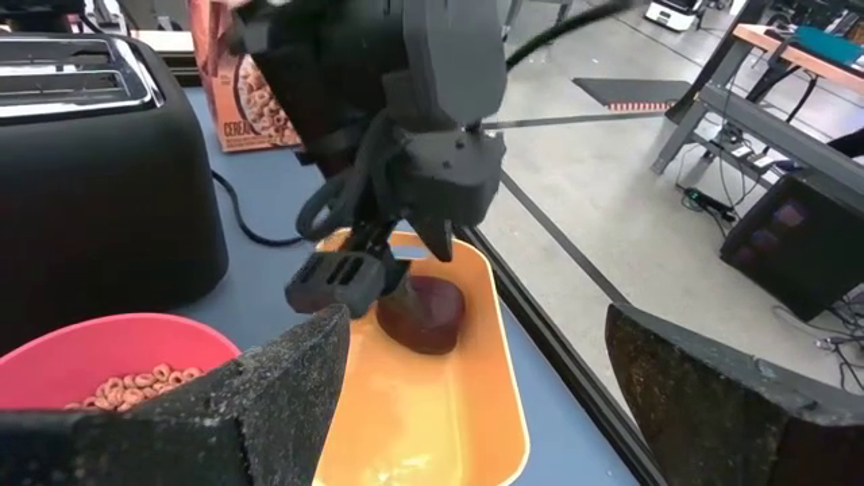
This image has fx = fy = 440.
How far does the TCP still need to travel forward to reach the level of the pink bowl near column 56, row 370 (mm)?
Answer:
113mm ahead.
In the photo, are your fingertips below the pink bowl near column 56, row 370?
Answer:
No.
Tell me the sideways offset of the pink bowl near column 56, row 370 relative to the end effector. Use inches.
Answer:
9.0in to the left, approximately.
